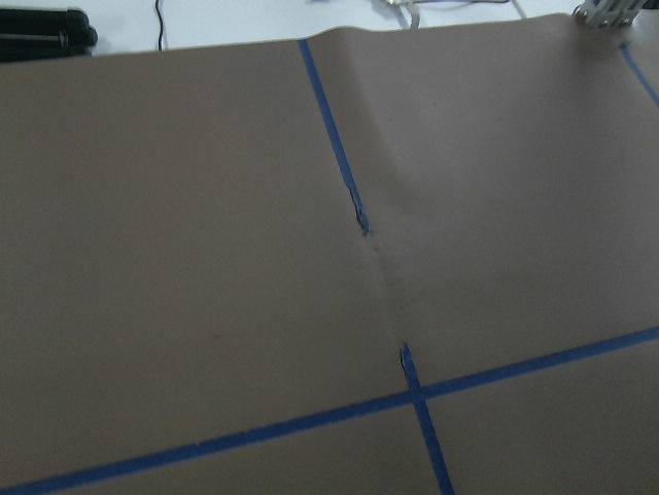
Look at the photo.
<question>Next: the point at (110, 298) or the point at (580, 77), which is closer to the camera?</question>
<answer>The point at (110, 298).</answer>
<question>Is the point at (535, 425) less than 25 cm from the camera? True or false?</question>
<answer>False.</answer>
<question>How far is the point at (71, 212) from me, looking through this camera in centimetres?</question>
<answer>40.4 cm.</answer>
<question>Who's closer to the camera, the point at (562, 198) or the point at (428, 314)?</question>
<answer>The point at (428, 314).</answer>
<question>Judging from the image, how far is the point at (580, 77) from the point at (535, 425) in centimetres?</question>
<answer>40.0 cm.</answer>
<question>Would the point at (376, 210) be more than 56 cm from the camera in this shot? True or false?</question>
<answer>False.</answer>
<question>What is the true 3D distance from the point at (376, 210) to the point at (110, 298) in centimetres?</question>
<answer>23.7 cm.</answer>
